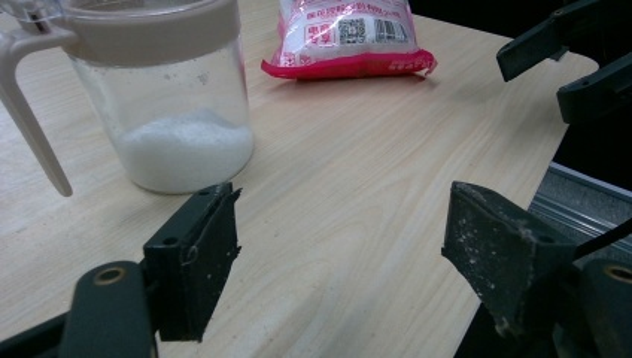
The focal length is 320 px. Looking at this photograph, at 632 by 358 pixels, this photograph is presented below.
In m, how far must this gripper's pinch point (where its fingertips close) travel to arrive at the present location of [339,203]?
0.066

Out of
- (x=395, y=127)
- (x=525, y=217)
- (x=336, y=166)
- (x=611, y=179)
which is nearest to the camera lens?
(x=525, y=217)

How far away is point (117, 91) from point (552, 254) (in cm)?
15.9

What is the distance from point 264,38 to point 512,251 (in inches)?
14.05

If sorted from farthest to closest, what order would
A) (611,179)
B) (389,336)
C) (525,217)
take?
(611,179) > (389,336) > (525,217)

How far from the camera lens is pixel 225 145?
0.566 ft

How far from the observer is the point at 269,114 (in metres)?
0.245

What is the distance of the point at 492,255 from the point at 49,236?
0.191 metres

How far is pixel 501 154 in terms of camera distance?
21.7cm

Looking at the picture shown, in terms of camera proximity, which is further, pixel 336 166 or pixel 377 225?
pixel 336 166

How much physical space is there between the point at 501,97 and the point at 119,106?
283 millimetres

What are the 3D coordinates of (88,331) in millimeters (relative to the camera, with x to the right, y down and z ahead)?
(-36, 24, 50)

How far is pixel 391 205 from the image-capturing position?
0.180 meters

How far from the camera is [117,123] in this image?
5.89 inches

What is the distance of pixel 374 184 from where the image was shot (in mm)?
191

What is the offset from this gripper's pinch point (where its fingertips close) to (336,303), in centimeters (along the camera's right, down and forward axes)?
(-0.1, 4.5, 2.3)

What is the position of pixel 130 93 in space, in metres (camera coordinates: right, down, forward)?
(-0.079, -0.036, 0.136)

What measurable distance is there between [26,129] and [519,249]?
0.171 meters

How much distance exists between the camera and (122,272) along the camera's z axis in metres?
0.065

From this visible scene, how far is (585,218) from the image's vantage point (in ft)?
3.733

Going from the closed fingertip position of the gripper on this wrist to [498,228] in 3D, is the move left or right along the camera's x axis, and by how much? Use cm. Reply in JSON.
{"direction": "right", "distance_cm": 3.2}

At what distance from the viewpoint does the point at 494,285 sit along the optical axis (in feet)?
0.249

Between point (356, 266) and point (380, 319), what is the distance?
0.086 ft

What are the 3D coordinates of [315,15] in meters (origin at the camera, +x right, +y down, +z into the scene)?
(-0.001, -0.137, 0.271)

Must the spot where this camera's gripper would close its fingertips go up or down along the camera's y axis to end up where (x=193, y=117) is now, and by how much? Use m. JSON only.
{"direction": "up", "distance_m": 0.036}

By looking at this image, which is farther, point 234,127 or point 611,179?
point 611,179
